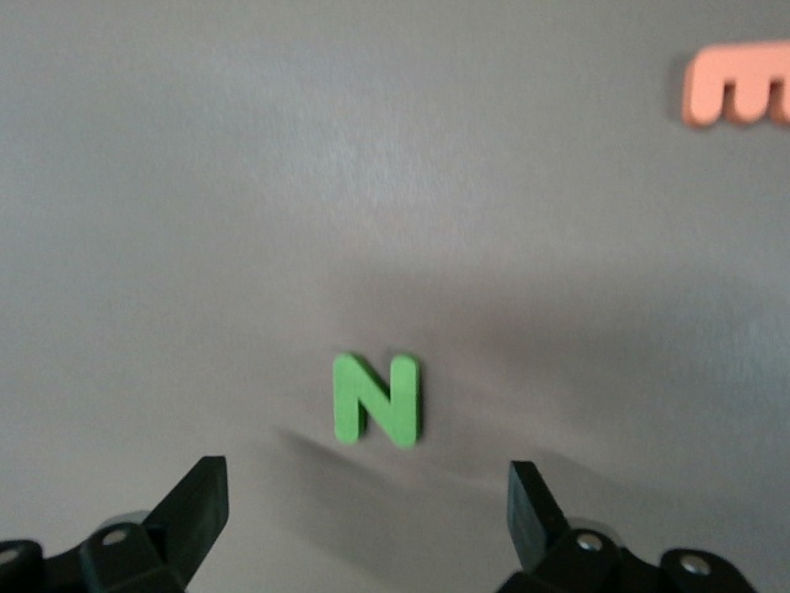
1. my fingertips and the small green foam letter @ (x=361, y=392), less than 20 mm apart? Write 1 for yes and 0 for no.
0
